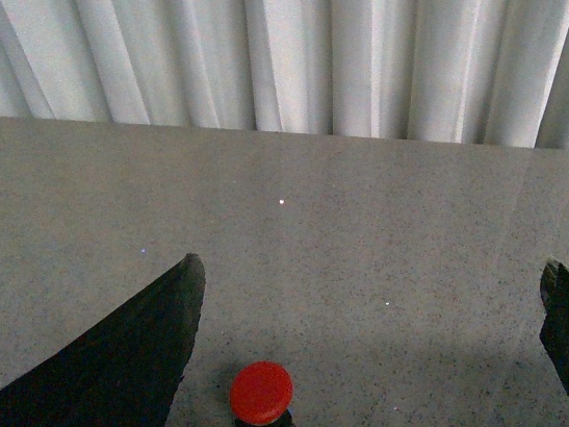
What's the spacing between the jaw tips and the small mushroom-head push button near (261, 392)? 18.2 centimeters
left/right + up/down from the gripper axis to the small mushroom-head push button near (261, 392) 5.0 centimeters to the left, then 15.9 centimeters down
